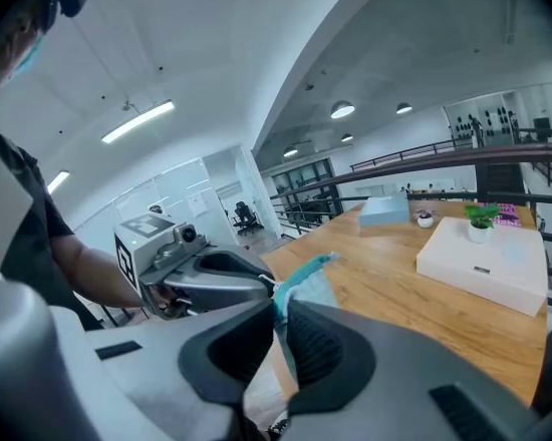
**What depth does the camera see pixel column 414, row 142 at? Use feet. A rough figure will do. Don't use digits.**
thirteen feet

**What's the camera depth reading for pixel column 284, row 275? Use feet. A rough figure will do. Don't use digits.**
two feet

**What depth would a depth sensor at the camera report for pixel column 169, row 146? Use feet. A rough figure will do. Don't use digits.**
nine feet

